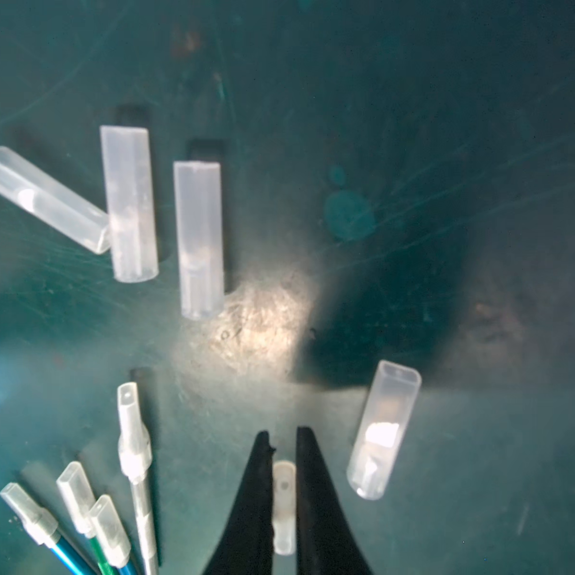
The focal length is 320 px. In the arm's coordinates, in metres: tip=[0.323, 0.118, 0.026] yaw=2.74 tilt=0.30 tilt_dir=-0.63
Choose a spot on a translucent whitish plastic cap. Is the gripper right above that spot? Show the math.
Translucent whitish plastic cap: at (284, 497)
Where the gripper would land: (294, 409)
Error right in the image: about 0.001 m
Error up in the image: about -0.016 m
Image right, in the arm's axes = (cos(yaw), sin(yaw)) = (cos(2.74), sin(2.74)) = (-0.920, 0.391)
Image up, in the arm's axes = (-sin(yaw), cos(yaw)) = (-0.391, -0.920)
Move = error right * image right + error up * image up = 0.001 * (-0.920, 0.391) + (-0.016) * (-0.391, -0.920) = (0.005, 0.015) m
Goal = tip + move = (0.323, 0.118) + (0.005, 0.015) = (0.328, 0.133) m
Distance to move = sqrt(0.005^2 + 0.015^2) = 0.016 m
Lined up (within 0.02 m)? 0.016 < 0.02, so yes
